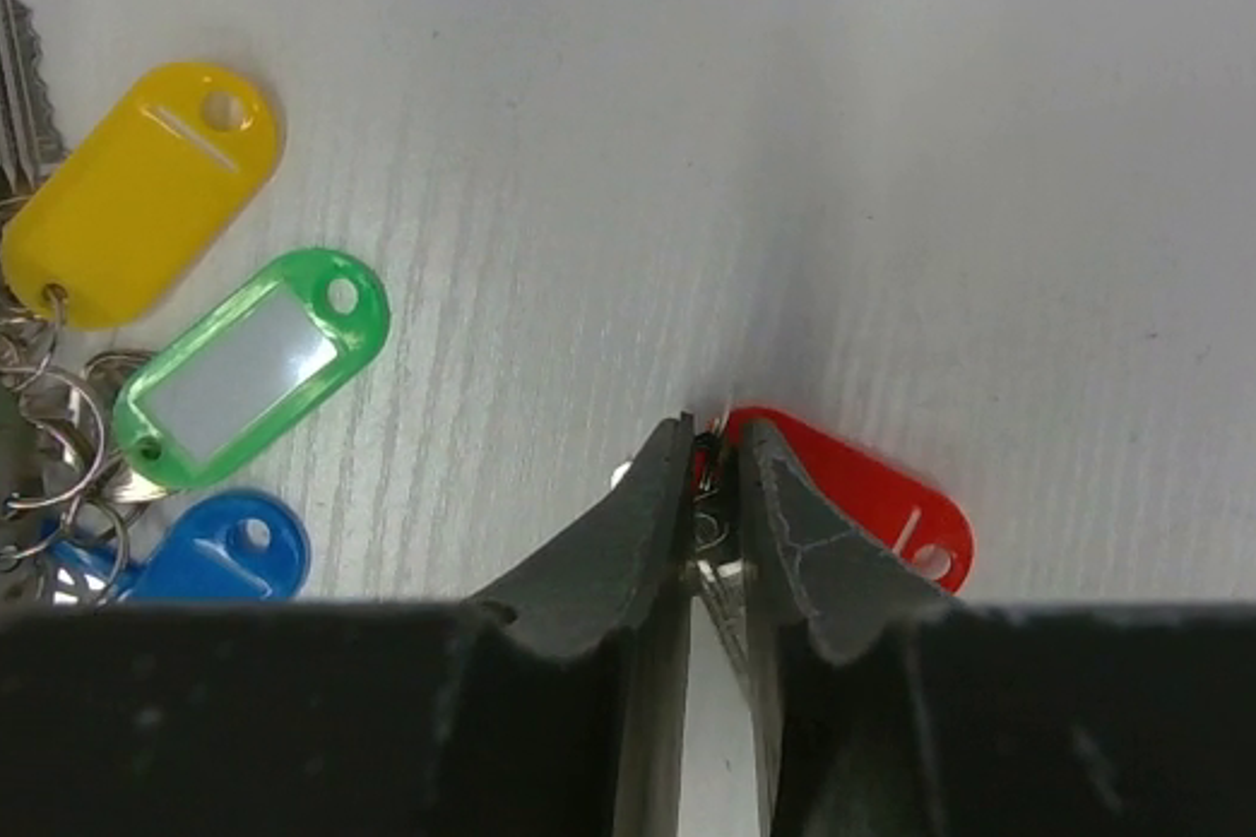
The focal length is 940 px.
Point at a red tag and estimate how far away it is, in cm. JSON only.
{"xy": [903, 513], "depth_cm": 15.4}
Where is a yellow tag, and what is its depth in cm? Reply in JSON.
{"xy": [164, 171], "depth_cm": 14.4}
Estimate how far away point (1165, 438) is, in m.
0.158
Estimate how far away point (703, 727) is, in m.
0.159
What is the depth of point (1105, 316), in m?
0.155
